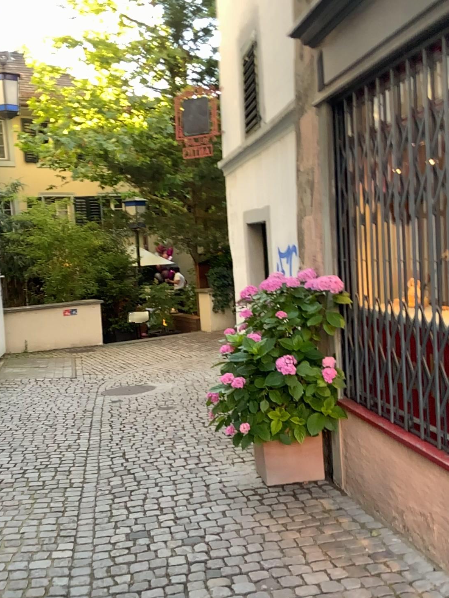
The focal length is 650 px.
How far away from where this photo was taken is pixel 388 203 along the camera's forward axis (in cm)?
314

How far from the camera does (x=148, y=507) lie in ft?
12.5

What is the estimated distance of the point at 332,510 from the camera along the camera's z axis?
352cm

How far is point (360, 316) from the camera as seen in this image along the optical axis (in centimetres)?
356

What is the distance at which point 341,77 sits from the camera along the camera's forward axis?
10.8ft

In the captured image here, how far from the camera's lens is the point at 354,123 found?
3.49 m

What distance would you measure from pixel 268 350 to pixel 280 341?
0.31 feet

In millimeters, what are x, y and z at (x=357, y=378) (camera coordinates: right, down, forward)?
(733, 439, 3637)

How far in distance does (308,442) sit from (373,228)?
1403 mm

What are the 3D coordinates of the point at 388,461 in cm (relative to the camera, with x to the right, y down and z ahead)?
(81, 80, 326)

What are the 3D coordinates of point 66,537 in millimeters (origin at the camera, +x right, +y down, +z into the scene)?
(-837, 1262, 3412)

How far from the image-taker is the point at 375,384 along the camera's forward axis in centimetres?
343

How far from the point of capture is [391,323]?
127 inches

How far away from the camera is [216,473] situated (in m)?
4.35

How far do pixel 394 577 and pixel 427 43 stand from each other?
2152mm
